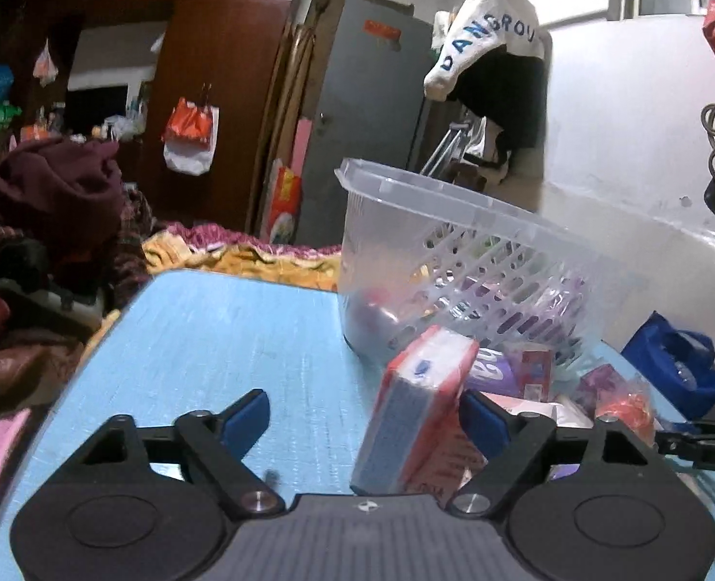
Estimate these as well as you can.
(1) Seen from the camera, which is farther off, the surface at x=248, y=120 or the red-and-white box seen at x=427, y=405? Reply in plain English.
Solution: Comparing the red-and-white box seen at x=427, y=405 and the surface at x=248, y=120, the more distant object is the surface at x=248, y=120.
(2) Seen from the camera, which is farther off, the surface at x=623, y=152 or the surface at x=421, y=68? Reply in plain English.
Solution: Comparing the surface at x=421, y=68 and the surface at x=623, y=152, the more distant object is the surface at x=421, y=68.
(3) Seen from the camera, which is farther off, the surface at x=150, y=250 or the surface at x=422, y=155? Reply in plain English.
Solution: Comparing the surface at x=422, y=155 and the surface at x=150, y=250, the more distant object is the surface at x=422, y=155.
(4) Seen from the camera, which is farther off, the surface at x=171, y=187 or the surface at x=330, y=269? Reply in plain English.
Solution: Comparing the surface at x=330, y=269 and the surface at x=171, y=187, the more distant object is the surface at x=171, y=187.
